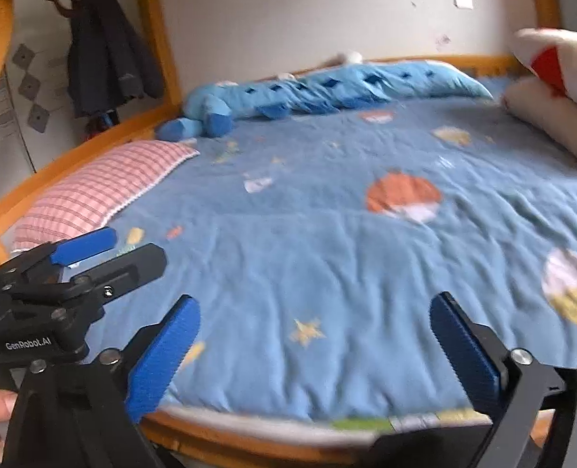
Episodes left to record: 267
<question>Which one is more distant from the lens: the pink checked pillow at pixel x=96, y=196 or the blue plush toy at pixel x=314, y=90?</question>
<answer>The blue plush toy</answer>
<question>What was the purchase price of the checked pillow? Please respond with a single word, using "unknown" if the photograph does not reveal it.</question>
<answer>Unknown</answer>
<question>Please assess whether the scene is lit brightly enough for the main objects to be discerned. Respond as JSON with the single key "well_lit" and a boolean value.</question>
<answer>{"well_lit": true}</answer>
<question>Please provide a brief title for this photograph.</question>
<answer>Gripper Before a Patterned Bed</answer>
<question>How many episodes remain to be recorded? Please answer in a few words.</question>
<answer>267 episodes</answer>
